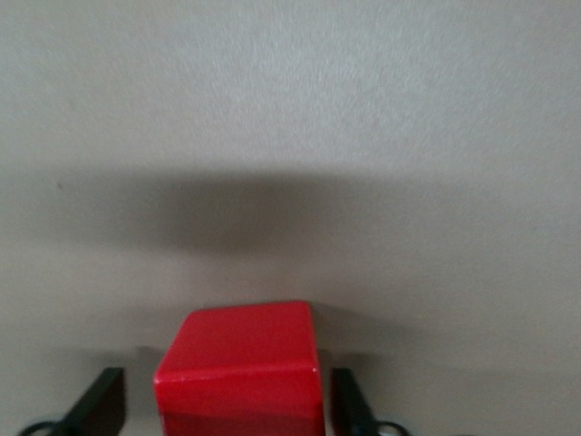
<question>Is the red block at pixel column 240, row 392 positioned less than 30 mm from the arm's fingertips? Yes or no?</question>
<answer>no</answer>
